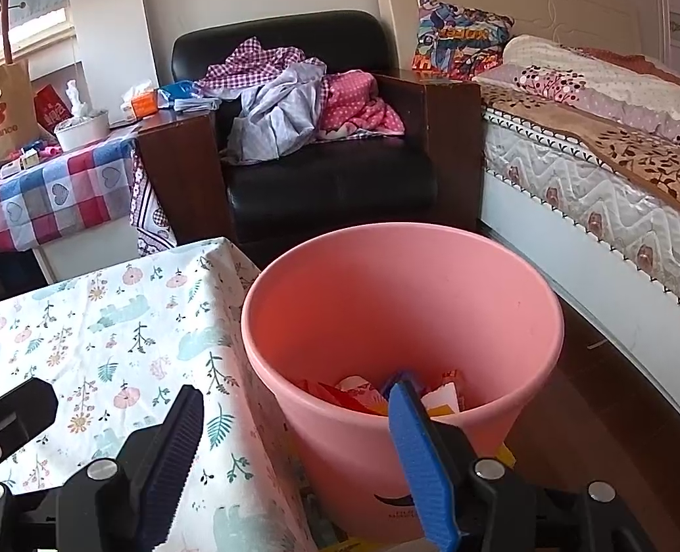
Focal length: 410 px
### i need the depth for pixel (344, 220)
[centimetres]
107 centimetres

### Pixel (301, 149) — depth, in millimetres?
1093 millimetres

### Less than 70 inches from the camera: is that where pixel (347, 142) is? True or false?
True

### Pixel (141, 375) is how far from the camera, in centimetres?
28 centimetres

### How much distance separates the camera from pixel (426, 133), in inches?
42 inches

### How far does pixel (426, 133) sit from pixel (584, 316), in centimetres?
64 centimetres

